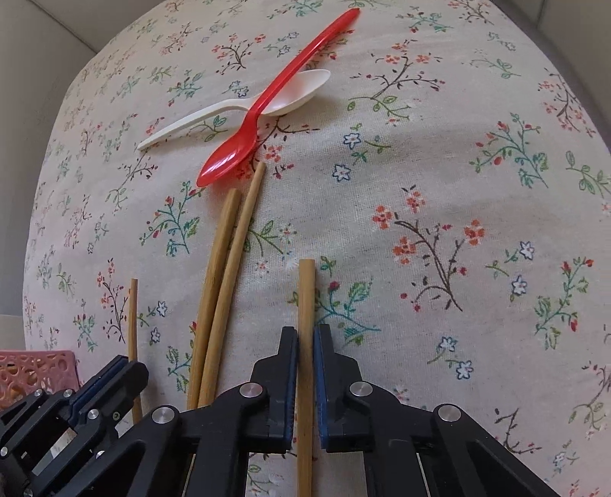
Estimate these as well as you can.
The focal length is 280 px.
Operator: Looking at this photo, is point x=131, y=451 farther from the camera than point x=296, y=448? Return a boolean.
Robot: false
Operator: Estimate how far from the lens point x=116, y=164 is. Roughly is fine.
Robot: 191 mm
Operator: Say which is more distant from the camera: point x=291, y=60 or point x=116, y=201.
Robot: point x=116, y=201
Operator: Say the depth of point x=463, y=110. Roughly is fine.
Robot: 118 mm
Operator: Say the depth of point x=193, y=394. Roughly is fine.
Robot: 129 mm
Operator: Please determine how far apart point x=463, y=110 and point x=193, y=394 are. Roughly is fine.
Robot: 205 mm
